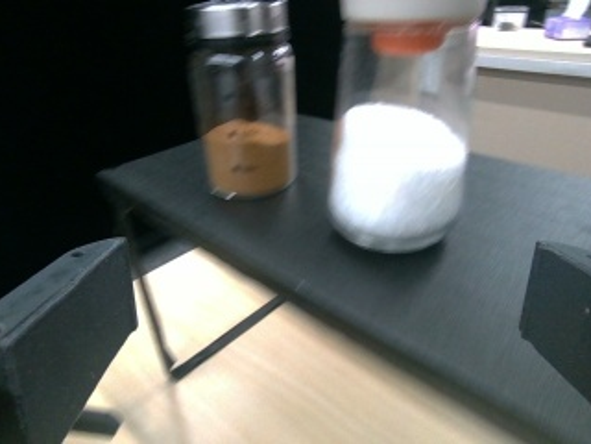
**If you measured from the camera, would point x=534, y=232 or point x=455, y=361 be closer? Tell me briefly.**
Point x=455, y=361 is the nearer one.

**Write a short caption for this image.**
Glass jars of powder on a table

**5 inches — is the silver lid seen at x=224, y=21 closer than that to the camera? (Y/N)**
N.

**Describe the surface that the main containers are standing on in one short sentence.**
They are standing on a dark tabletop with thin dark metal legs.

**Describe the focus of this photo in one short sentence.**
The photo is blurry, with soft edges throughout much of the scene.

